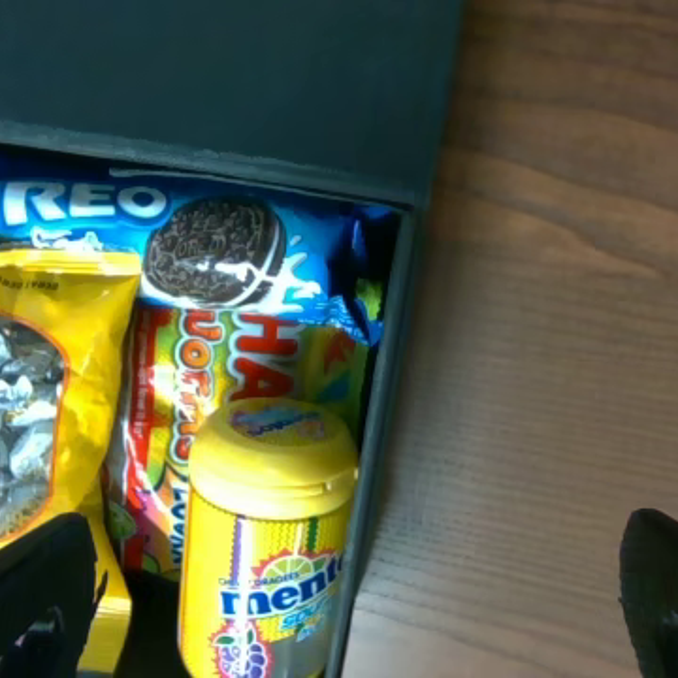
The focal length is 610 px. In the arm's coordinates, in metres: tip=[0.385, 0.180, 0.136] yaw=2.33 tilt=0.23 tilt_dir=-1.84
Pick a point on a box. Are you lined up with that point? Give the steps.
Box: pixel (260, 93)
Going straight down, the gripper lands at: (379, 412)
Gap right in the image ≈ -0.031 m
Gap up in the image ≈ 0.079 m
Image right, in the arm's axes = (cos(yaw), sin(yaw)) = (cos(2.33), sin(2.33)) = (-0.688, 0.725)
Image up, in the arm's axes = (-sin(yaw), cos(yaw)) = (-0.725, -0.688)
Move = gap right × image right + gap up × image up = -0.031 × (-0.688, 0.725) + 0.079 × (-0.725, -0.688) = (-0.036, -0.077) m
Target = tip + move = (0.385, 0.180) + (-0.036, -0.077) = (0.349, 0.103) m
Distance to move = √((-0.036)² + (-0.077)²) = 0.085 m
Lined up (within 0.02 m)? 0.085 ≥ 0.02, so no
